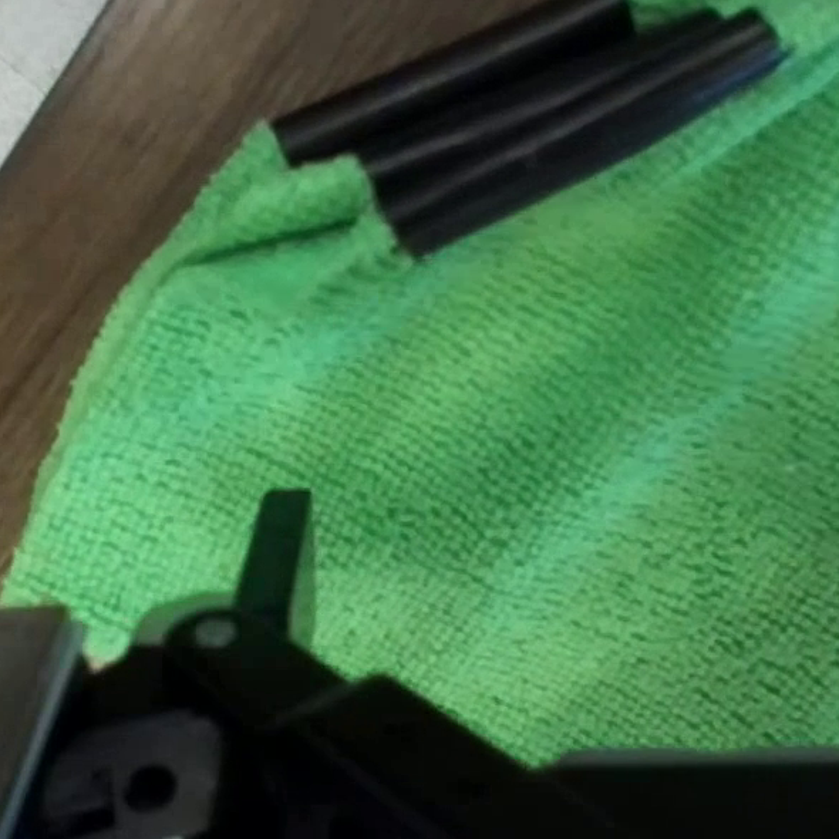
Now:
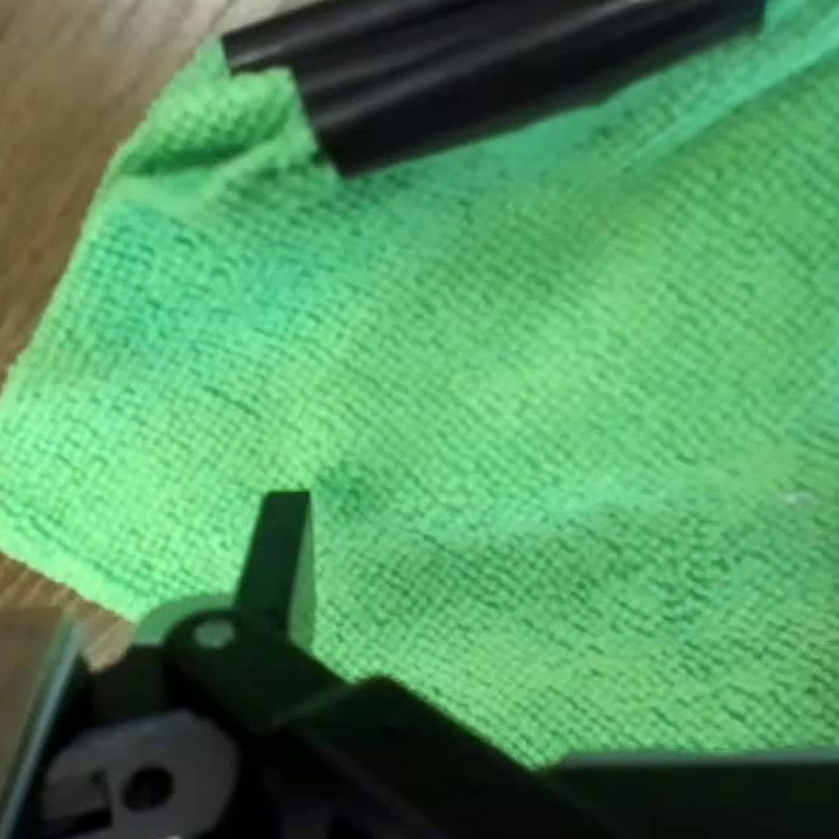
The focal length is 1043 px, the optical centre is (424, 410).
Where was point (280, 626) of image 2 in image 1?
on the gripper
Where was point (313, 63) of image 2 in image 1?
moved
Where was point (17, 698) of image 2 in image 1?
on the gripper
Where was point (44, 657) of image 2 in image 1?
on the gripper
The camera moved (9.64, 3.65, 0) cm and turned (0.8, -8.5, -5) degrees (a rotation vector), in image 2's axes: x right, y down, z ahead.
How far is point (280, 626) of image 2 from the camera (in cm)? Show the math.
Match in image 1: it moves with the camera, so can't triangulate
Estimated depth ≈ 12.1 cm
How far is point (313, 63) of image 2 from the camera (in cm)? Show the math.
Match in image 1: it moved, so can't triangulate
Estimated depth ≈ 13.8 cm
